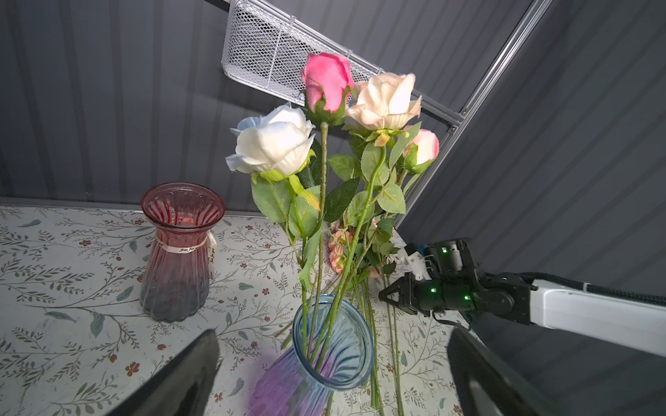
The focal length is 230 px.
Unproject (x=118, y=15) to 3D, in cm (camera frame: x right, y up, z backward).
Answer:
(-35.2, 29.5, -38.1)

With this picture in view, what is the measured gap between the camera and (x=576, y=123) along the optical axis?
605 millimetres

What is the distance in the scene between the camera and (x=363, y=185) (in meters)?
0.282

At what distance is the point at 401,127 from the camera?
257 mm

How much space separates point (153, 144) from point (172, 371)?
0.592 meters

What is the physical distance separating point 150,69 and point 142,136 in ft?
0.440

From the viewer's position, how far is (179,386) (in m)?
0.071

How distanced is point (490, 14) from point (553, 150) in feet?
1.300

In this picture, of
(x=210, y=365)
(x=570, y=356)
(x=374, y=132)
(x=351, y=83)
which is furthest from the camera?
(x=570, y=356)

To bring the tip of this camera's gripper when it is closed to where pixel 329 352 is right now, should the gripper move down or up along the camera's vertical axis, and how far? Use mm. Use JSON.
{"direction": "down", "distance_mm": 126}

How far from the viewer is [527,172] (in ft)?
2.241

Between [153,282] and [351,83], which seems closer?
[351,83]

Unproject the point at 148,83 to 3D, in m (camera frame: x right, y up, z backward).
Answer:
(-0.355, 0.225, -0.448)

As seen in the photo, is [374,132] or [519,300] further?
[519,300]

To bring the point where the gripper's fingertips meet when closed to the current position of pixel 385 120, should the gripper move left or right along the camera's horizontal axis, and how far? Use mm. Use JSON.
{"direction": "right", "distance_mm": 56}

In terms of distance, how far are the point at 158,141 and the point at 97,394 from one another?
42.9 cm

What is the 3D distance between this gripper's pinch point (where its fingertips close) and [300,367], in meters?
0.170

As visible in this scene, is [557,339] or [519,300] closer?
[519,300]

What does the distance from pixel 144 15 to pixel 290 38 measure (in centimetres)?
24.5

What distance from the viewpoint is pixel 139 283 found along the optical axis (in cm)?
42.8

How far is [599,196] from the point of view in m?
0.563

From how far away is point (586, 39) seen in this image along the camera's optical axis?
0.599m

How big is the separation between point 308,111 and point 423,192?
2.780ft

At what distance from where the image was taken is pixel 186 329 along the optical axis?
1.335ft

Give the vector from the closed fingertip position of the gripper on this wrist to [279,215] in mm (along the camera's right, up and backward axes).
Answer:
(-53, 45, -135)

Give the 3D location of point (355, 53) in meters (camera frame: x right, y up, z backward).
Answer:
(0.052, 0.350, -0.565)

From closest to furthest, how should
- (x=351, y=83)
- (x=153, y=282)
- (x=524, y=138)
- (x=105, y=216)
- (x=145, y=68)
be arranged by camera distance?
(x=351, y=83) < (x=153, y=282) < (x=145, y=68) < (x=105, y=216) < (x=524, y=138)
